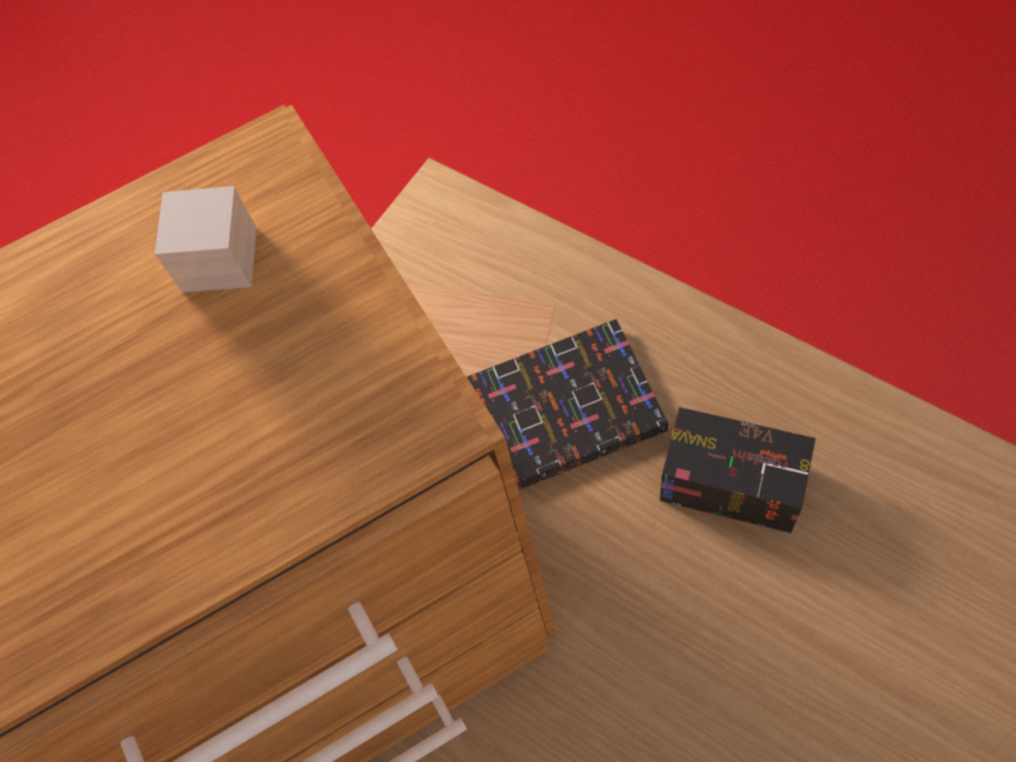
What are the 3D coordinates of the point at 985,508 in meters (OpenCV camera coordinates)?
(0.442, 0.118, 1.009)

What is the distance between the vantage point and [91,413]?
24.28 inches

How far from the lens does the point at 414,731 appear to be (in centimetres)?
95.8

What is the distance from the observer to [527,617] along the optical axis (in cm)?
85.7

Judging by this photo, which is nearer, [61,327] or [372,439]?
[372,439]

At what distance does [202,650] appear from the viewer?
0.569 meters

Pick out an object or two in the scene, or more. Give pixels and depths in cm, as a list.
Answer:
- box [737,469]: 97.5 cm
- book [570,403]: 107.5 cm

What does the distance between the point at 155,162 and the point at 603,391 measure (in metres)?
1.340

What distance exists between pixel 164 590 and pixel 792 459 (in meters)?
0.596

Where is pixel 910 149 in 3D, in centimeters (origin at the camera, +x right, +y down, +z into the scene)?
(71.4, -41.1, 193.1)

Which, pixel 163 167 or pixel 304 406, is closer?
pixel 304 406

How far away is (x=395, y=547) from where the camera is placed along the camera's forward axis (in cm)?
59.6

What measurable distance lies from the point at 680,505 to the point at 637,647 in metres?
0.141

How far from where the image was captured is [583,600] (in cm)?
100.8

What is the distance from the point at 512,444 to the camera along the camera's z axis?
106.1cm

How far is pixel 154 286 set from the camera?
25.60 inches

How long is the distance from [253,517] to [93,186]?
1.693 m

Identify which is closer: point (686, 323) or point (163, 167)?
point (163, 167)
